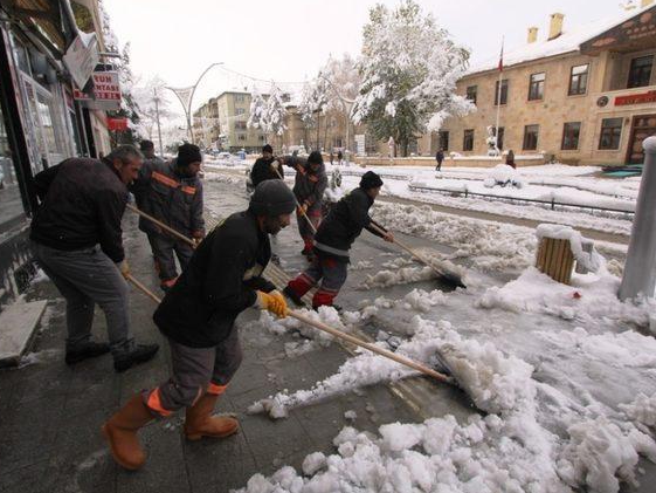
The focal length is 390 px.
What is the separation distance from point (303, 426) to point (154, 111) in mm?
42431

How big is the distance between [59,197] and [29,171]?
392cm

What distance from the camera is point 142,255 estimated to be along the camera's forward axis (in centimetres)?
702

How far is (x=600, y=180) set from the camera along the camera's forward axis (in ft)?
62.6

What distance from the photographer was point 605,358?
3429 millimetres

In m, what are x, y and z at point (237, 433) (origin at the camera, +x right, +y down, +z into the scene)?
(-0.60, 1.25, 2.66)

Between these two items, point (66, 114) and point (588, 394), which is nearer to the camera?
point (588, 394)

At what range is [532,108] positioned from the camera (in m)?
28.2

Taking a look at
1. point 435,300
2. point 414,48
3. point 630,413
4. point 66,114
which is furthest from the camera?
point 414,48

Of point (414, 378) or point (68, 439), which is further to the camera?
point (414, 378)

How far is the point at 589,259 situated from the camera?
15.9ft

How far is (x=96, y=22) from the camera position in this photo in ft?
38.3

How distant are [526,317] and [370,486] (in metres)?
2.94

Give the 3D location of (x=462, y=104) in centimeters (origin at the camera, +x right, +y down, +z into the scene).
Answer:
(1008, -1059, 2918)

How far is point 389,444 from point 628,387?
2.09m

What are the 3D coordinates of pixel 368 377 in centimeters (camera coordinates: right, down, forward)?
(33, 105, 316)

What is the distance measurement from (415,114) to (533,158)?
914 centimetres

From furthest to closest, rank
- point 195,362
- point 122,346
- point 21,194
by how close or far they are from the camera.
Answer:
point 21,194 → point 122,346 → point 195,362

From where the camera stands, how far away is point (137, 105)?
107 feet

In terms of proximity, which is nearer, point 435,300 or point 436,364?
point 436,364

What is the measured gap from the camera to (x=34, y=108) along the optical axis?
23.9 ft

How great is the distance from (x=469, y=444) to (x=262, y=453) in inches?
51.8

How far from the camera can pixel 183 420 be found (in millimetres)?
2771
